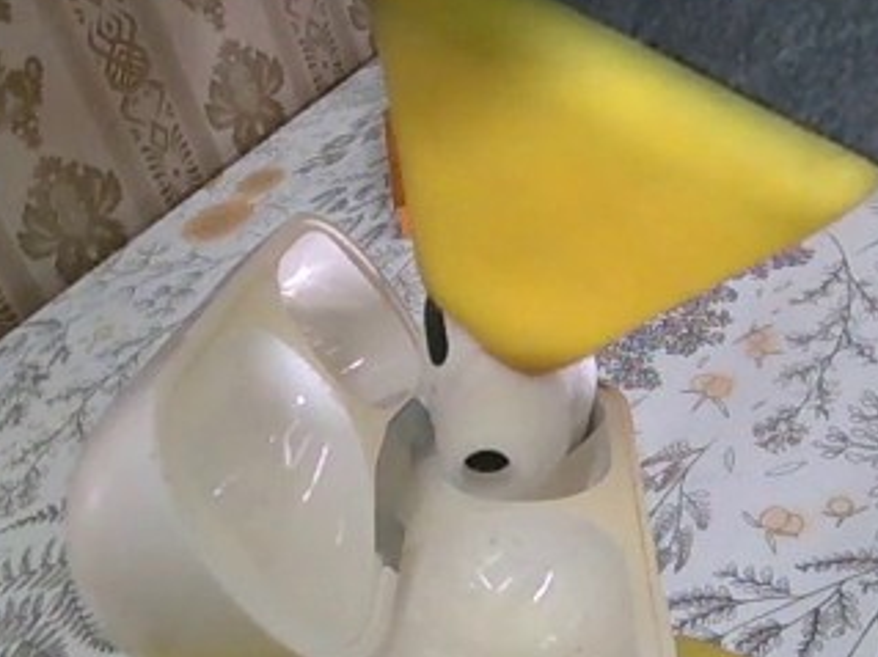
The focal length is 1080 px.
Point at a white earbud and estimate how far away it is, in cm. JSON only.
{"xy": [505, 421], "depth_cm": 8.9}
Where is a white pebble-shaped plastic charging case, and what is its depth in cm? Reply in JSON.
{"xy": [265, 537], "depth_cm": 6.3}
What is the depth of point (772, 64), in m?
0.060
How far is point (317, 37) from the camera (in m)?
0.708
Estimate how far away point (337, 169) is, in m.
0.603
